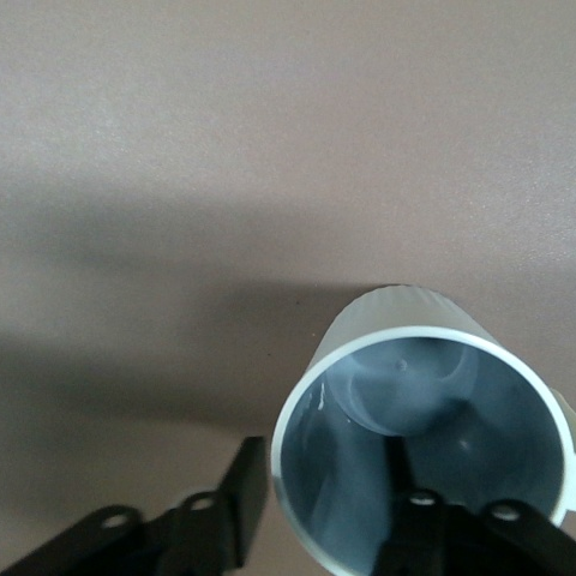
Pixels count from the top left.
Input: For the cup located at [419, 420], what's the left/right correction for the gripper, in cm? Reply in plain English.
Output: The off-center distance of the cup located at [419, 420] from the gripper centerline is 4.1 centimetres to the right.
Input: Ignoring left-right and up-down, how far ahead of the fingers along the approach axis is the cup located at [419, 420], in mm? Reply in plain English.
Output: In the gripper's forward direction, the gap from the tips to the cup located at [419, 420] measures 49 millimetres.
